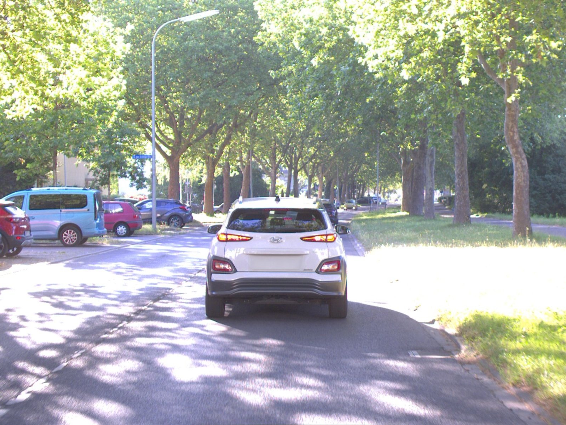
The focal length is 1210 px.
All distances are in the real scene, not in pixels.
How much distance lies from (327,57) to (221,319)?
34804mm

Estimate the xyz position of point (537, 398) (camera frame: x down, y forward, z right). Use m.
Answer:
(1.39, 9.11, 1.91)

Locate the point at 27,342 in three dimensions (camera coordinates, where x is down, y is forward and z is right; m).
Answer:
(1.40, 13.21, -2.78)

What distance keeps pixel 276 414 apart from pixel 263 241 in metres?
6.05

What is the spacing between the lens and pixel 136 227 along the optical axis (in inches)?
1894

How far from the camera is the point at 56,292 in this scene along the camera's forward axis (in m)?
20.1

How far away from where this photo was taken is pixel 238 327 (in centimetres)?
1455

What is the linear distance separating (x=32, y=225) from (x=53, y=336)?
17519mm

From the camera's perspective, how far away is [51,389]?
9.91 m

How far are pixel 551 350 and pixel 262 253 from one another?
4.54 metres

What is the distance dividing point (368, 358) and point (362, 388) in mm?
1953

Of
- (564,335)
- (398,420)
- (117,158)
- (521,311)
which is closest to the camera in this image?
(398,420)

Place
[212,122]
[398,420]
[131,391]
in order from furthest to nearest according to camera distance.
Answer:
[212,122]
[131,391]
[398,420]

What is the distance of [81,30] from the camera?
28552 mm

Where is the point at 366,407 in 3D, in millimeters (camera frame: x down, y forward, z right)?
(1439, 9042, 620)

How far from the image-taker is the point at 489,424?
820 centimetres

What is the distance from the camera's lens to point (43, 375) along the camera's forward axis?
10.7 metres

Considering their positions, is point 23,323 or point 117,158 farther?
point 117,158

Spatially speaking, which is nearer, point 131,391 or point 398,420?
point 398,420

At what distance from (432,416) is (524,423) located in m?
0.71

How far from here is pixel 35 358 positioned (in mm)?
11851

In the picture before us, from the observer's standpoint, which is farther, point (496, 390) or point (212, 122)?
point (212, 122)

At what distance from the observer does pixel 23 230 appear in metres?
30.4
